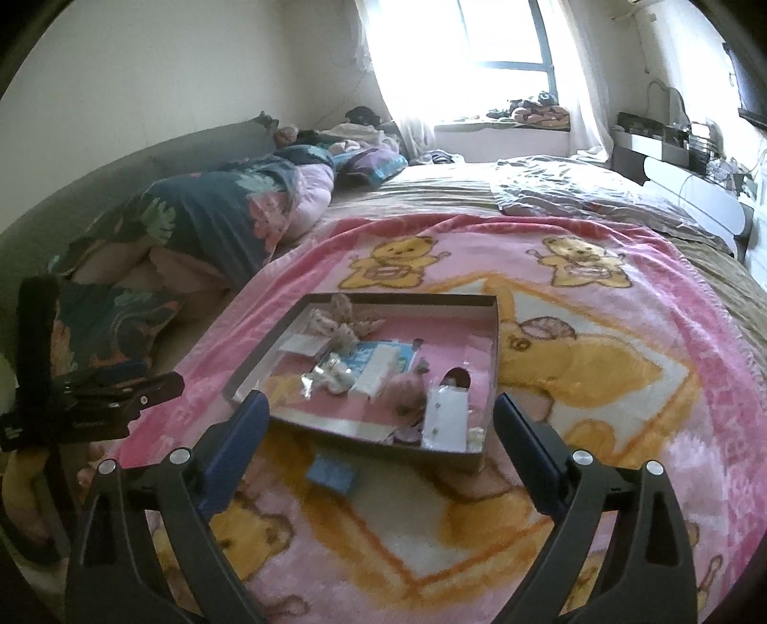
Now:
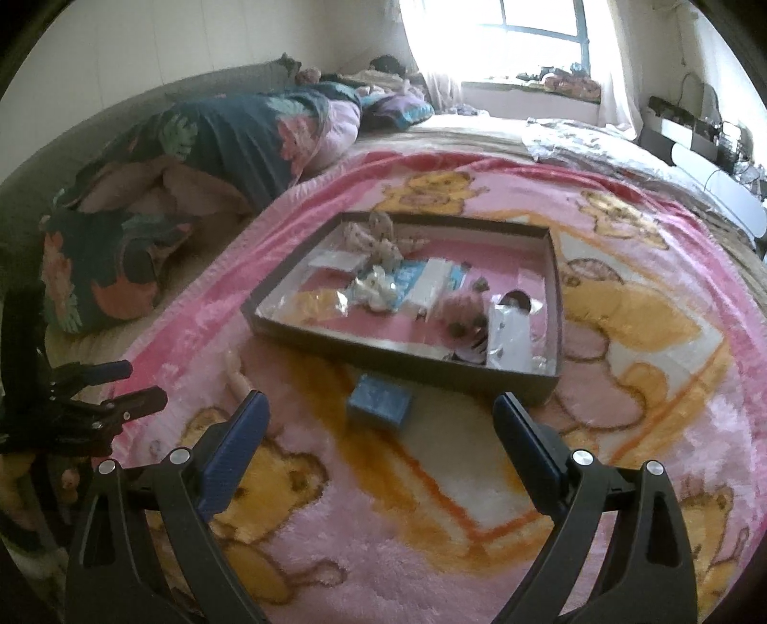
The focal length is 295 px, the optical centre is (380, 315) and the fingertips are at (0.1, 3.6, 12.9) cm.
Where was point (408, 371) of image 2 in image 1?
[356, 449]
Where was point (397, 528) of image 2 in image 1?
[347, 573]
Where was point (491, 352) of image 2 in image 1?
[425, 432]
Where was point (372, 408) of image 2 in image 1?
[324, 482]
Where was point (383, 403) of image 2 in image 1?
[333, 478]
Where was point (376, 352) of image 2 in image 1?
[330, 435]
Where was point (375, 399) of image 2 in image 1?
[327, 473]
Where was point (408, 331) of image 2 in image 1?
[361, 411]
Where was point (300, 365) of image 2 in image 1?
[273, 442]
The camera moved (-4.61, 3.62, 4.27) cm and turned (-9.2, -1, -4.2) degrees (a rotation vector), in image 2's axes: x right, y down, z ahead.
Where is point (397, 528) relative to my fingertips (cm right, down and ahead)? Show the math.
Same point in image 1: (347, 573)
Lens distortion: too large to triangulate
Depth ≈ 14.7 cm
Right of the camera ≈ 1.0 cm
Down from the camera ≈ 13.1 cm
From the fingertips = (right, down, depth) - fingertips = (1.0, 13.1, 14.7) - (0.1, 3.6, 12.9) = (0.9, 9.5, 1.8) cm
Is that point where the fingertips would close? no
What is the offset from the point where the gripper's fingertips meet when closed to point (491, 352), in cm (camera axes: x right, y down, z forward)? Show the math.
Same point in image 1: (425, 432)
Lens distortion: small
Without the rotation = (425, 432) rotated by (9.2, 1, 4.2) degrees = (421, 383)
Disparity in x = 421 - 491 = -70 px
Pixels from centre = 421 - 380 = 41 px
Depth = (focal length * move right - pixels from centre * move ahead) / disparity = (295 * (-4.61) - 41 * 4.27) / (-70) = (-1359.95 - 175.07) / (-70) = -1535.02 / (-70) = 21.9 cm
Right of the camera ≈ 8.8 cm
Down from the camera ≈ 2.9 cm
From the fingertips = (right, down, depth) - fingertips = (8.8, 2.9, 21.9) - (0.1, 3.6, 12.9) = (8.7, -0.7, 9.0) cm
Is that point where the fingertips would close? no
